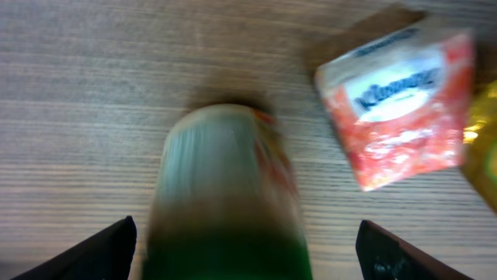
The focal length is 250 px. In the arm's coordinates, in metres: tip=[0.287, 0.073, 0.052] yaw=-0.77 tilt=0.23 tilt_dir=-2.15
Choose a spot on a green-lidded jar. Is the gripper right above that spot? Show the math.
Green-lidded jar: pixel (225, 147)
Going straight down, the gripper lands at: (241, 131)
Error right in the image ≈ -0.007 m
Error up in the image ≈ 0.021 m, after correcting for the viewing angle (in raw pixels, the point is below the landing spot)
Image right, in the arm's axes = (cos(yaw), sin(yaw)) = (cos(-0.77), sin(-0.77)) = (0.718, -0.696)
Image up, in the arm's axes = (-sin(yaw), cos(yaw)) = (0.696, 0.718)
Move = error right × image right + error up × image up = -0.007 × (0.718, -0.696) + 0.021 × (0.696, 0.718) = (0.010, 0.020) m
Target = tip + move = (0.287, 0.073) + (0.010, 0.020) = (0.297, 0.093) m
Distance to move = √(0.010² + 0.020²) = 0.022 m
Lined up (within 0.02 m)? 0.022 ≥ 0.02, so no
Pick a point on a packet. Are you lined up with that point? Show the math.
Packet: pixel (394, 86)
Going straight down, the gripper lands at: (241, 131)
Error right in the image ≈ 0.059 m
Error up in the image ≈ 0.042 m
Image right, in the arm's axes = (cos(yaw), sin(yaw)) = (cos(-0.77), sin(-0.77)) = (0.718, -0.696)
Image up, in the arm's axes = (-sin(yaw), cos(yaw)) = (0.696, 0.718)
Move = error right × image right + error up × image up = 0.059 × (0.718, -0.696) + 0.042 × (0.696, 0.718) = (0.072, -0.011) m
Target = tip + move = (0.287, 0.073) + (0.072, -0.011) = (0.359, 0.062) m
Distance to move = √(0.072² + (-0.011)²) = 0.073 m
Lined up (within 0.02 m)? 0.073 ≥ 0.02, so no
